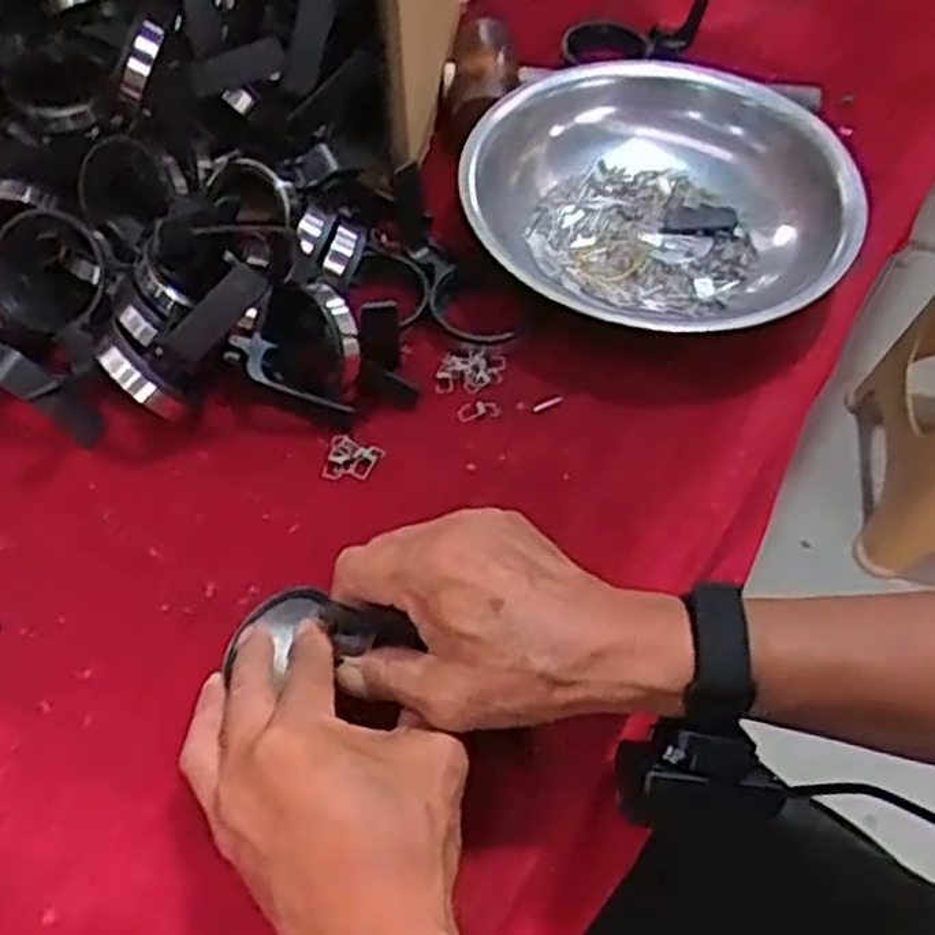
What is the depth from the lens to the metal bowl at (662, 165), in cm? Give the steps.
Edges: (458, 197), (866, 197)
Actual size across the view ≈ 26.5 cm
Size in the image = 866 − 458 = 408 px
Focal length ≈ 970 px
Depth = focal length × actual size ÷ size in the image = 970 × 26.5 ÷ 408 = 63.0 cm
